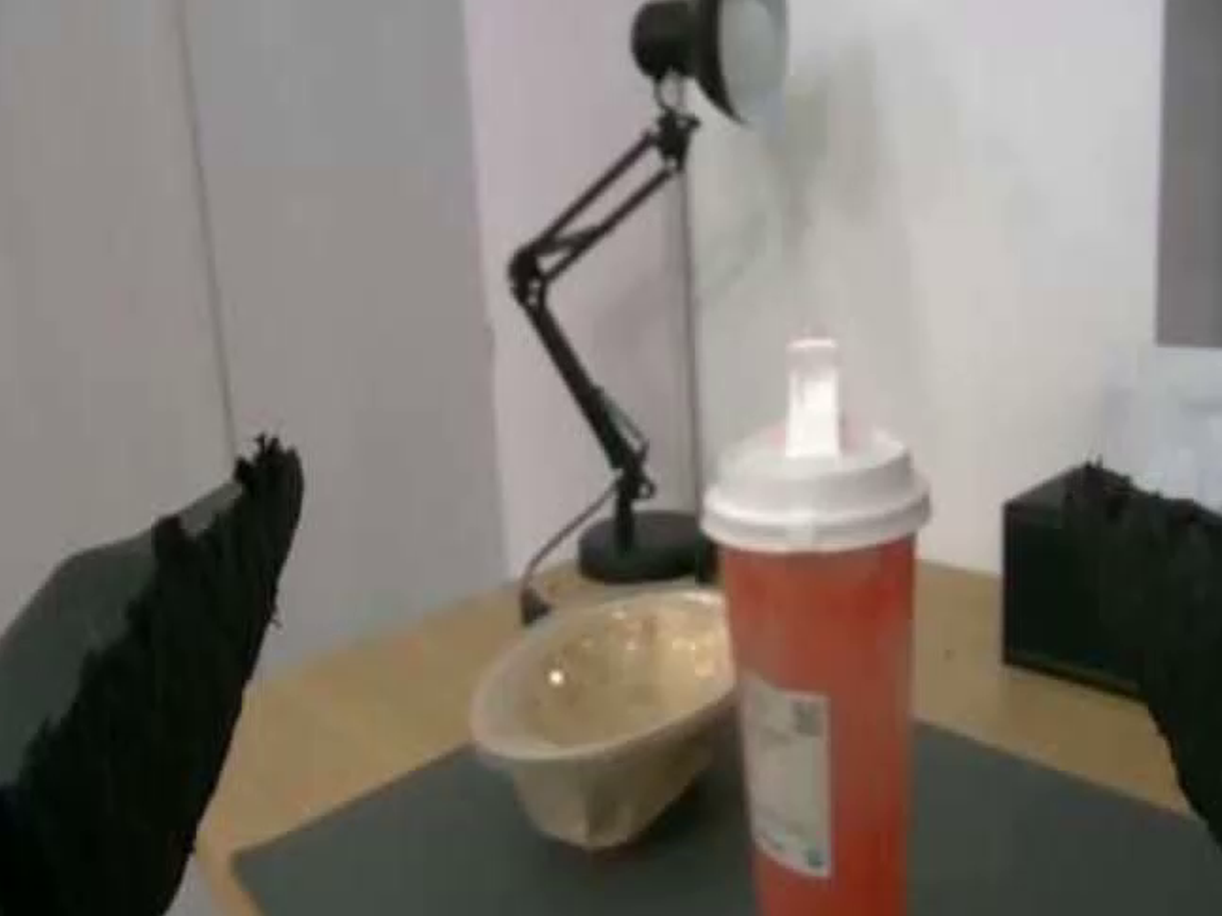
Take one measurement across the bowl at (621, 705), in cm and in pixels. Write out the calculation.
Real size: about 13.3 cm
Edge pixels: (543, 620), (691, 781)
Size in the image = sqrt((691 - 543)^2 + (781 - 620)^2) = 219 px
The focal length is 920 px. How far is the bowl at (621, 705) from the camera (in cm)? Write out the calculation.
Distance from the camera = focal length * real size / size in the image = 920 * 13.3 / 219 = 55.9 cm
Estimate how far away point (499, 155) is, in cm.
133.7
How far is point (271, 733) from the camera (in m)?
0.717
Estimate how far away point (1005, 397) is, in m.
0.836
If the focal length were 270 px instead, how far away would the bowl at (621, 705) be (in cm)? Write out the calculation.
Distance from the camera = focal length * real size / size in the image = 270 * 13.3 / 219 = 16.4 cm
